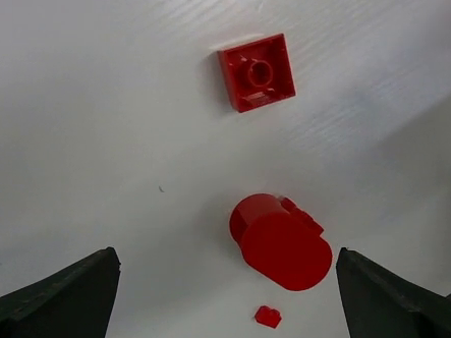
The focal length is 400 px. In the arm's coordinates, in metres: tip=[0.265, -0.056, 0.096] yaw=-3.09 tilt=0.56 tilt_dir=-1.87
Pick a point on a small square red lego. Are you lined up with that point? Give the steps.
Small square red lego: pixel (257, 71)
Going straight down, the gripper lands at: (197, 187)
Gap right in the picture ~ 0.031 m
Gap up in the picture ~ 0.064 m
Picture right, in the arm's axes = (cos(yaw), sin(yaw)) = (cos(-3.09), sin(-3.09)) = (-0.999, -0.052)
Picture up, in the arm's axes = (-sin(yaw), cos(yaw)) = (0.052, -0.999)
Move = gap right * picture right + gap up * picture up = 0.031 * (-0.999, -0.052) + 0.064 * (0.052, -0.999) = (-0.028, -0.066) m
New position = tip + move = (0.265, -0.056) + (-0.028, -0.066) = (0.237, -0.122) m
Length of the move = sqrt((-0.028)**2 + (-0.066)**2) = 0.072 m
Lined up (within 0.02 m)? 0.072 >= 0.02, so no
